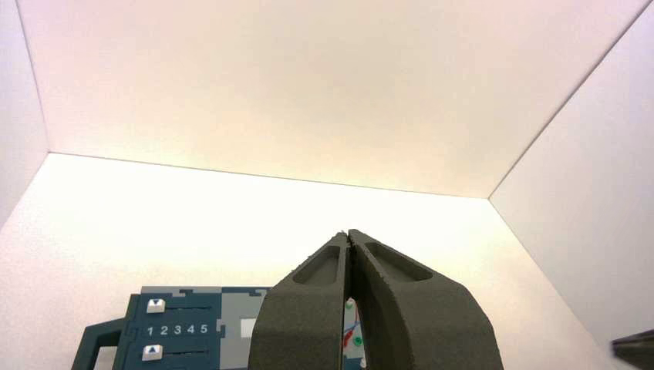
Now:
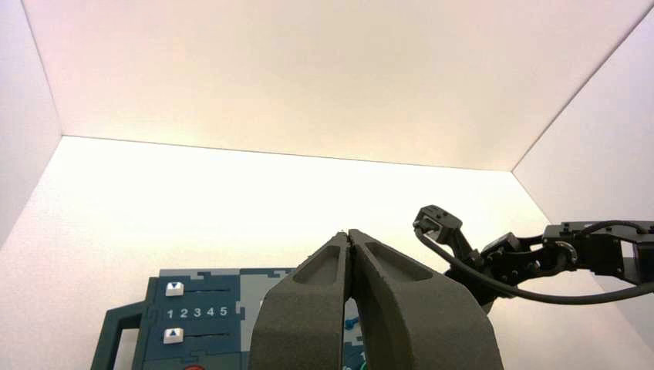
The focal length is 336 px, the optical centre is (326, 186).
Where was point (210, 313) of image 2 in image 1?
[190, 330]
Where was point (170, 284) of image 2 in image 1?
[151, 301]
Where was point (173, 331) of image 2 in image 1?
[152, 347]
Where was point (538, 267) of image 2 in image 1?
moved
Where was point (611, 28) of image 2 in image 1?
[574, 70]
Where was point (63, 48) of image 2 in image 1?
[59, 67]
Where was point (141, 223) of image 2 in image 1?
[125, 240]
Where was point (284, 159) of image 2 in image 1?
[270, 181]
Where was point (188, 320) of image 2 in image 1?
[168, 337]
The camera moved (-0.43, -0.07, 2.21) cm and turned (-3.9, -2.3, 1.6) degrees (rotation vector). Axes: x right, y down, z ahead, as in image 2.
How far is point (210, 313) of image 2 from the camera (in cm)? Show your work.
In image 1: (190, 330)
Lens distortion: small
Corrected for the turn = (190, 330) rotated by (3.9, 2.3, -1.6) degrees = (212, 305)
Shift in y = 305 - 313 = -8 px, too small to triangulate
Depth by eye: about 40.1 cm
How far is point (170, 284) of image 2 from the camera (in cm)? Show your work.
In image 1: (151, 301)
Lens distortion: small
Corrected for the turn = (151, 301) rotated by (3.9, 2.3, -1.6) degrees = (174, 278)
Shift in y = 278 - 284 = -6 px, too small to triangulate
Depth by eye: about 40.6 cm
